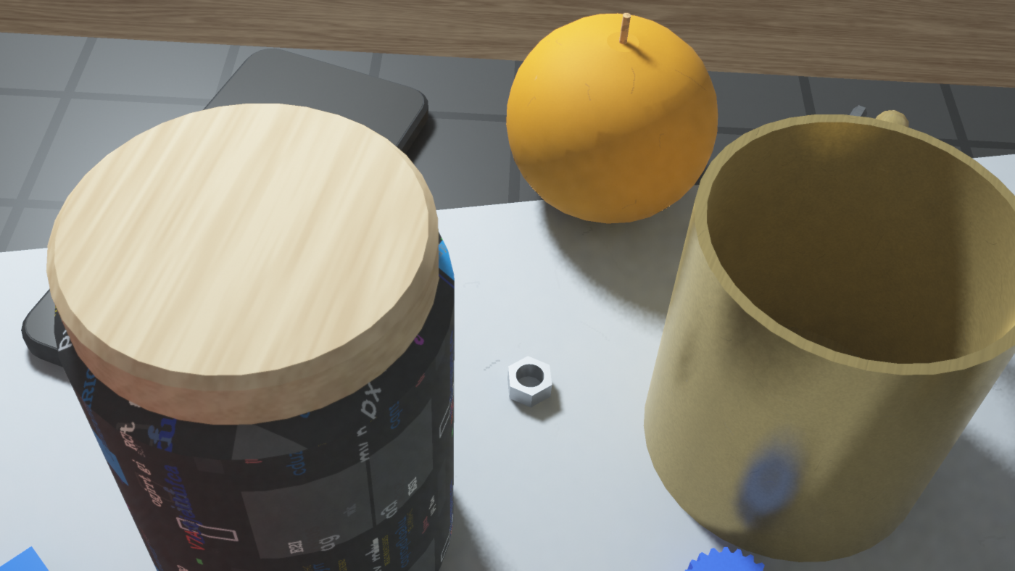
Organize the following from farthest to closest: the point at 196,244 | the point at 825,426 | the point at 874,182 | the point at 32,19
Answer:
the point at 32,19, the point at 874,182, the point at 825,426, the point at 196,244

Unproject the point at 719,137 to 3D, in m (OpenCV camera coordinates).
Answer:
(0.081, -0.057, 0.425)

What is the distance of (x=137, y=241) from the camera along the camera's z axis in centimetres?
21.6

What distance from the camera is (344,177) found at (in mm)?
229

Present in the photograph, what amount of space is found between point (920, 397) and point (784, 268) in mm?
96

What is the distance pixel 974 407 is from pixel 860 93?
20.7 centimetres

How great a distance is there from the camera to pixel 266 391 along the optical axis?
199 millimetres

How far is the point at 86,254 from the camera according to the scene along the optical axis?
0.699 ft

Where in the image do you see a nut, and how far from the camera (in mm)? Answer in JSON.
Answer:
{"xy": [533, 371], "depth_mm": 347}

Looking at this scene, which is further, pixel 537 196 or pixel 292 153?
pixel 537 196

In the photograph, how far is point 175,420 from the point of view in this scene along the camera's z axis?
20.9 cm

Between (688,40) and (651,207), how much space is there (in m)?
1.533

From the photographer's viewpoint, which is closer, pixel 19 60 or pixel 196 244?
pixel 196 244

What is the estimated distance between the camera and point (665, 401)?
0.309 meters

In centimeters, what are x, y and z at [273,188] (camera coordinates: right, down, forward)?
(-4.7, -2.0, 22.6)

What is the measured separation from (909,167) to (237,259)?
0.601 feet

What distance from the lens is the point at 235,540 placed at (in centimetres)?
23.4

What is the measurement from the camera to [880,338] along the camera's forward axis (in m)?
0.343
